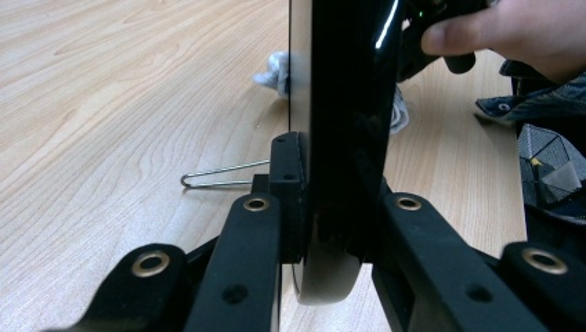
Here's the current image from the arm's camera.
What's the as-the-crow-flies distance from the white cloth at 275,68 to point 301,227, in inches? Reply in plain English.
Measured in 3D, the distance from the white cloth at 275,68 to point 301,227 is 7.7 in.
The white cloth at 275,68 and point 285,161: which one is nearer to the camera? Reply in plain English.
For the white cloth at 275,68 versus point 285,161, closer to the camera is point 285,161.
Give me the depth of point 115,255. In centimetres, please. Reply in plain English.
The z-distance from the camera to point 115,255 is 16.6 cm.
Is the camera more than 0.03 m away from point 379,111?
yes
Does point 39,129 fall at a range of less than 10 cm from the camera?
no
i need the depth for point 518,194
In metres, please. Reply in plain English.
The range from the camera to point 518,194 is 0.263 m.
